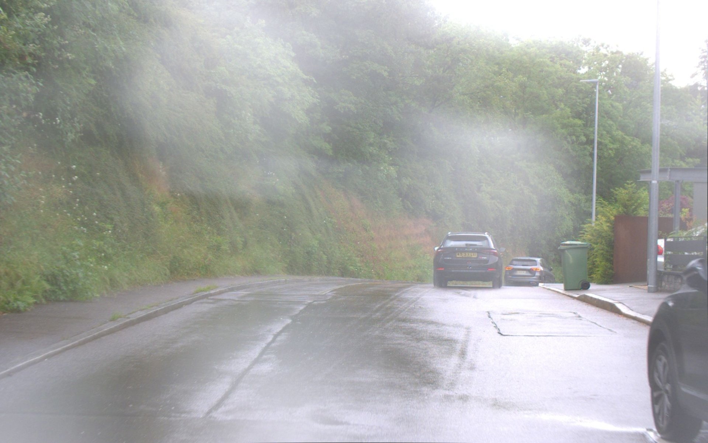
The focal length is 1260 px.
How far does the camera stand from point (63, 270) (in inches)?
733

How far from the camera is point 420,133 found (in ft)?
231

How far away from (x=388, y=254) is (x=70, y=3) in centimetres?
4027

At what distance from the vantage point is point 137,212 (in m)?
25.5

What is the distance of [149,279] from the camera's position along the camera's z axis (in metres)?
24.7

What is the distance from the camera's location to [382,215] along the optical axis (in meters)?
63.0

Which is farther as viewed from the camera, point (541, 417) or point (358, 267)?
point (358, 267)

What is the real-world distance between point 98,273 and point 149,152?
10438mm

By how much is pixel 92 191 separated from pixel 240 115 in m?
16.8

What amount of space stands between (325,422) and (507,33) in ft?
224

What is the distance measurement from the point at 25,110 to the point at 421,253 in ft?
159

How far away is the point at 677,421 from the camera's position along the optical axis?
824 centimetres

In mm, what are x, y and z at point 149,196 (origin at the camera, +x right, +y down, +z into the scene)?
(-4322, -437, 27005)

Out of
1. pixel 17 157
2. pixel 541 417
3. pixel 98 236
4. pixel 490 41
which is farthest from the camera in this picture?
pixel 490 41

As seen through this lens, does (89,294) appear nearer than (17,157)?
No

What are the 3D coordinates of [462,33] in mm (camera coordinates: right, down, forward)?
(6457, -10571, 73337)

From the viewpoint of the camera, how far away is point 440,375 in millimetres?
11818

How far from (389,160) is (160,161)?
33028 millimetres

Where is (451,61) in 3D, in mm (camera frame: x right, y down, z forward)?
(5864, -9032, 73971)

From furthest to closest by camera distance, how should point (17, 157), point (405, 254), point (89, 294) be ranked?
point (405, 254) > point (89, 294) > point (17, 157)

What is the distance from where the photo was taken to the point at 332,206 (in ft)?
178

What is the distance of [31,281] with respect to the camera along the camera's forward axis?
57.1ft
